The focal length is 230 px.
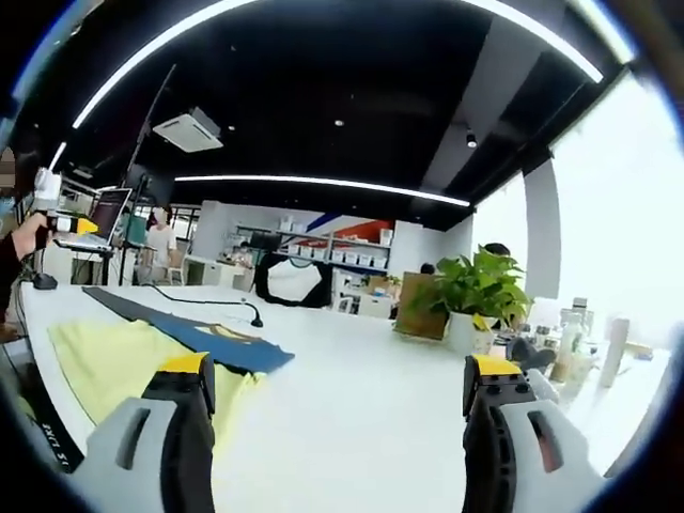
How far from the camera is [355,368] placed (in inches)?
17.25

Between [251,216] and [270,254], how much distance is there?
5.043 m

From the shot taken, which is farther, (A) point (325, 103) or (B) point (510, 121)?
(A) point (325, 103)

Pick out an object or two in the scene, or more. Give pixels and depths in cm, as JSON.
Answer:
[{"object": "green leafy plant", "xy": [476, 299], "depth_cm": 58.5}, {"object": "cardboard box", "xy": [417, 320], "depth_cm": 84.2}]

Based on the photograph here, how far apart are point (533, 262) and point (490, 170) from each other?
1559mm

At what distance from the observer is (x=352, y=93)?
2.087 m

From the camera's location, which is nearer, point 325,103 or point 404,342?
point 404,342

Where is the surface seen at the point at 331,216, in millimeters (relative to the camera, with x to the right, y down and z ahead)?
(-192, -995, 5651)

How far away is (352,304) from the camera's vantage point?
302.7 centimetres

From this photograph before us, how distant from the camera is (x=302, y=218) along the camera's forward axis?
18.694 ft

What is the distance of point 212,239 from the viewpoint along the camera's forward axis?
5674mm

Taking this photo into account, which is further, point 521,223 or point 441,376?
point 521,223

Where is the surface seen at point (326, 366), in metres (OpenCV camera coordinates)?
(-0.027, 0.228, 0.428)

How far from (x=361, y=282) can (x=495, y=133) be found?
288.9 centimetres

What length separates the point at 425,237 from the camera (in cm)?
530.7

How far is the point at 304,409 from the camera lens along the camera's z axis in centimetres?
25.2

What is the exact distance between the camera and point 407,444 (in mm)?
190

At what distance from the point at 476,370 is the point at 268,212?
20.471ft
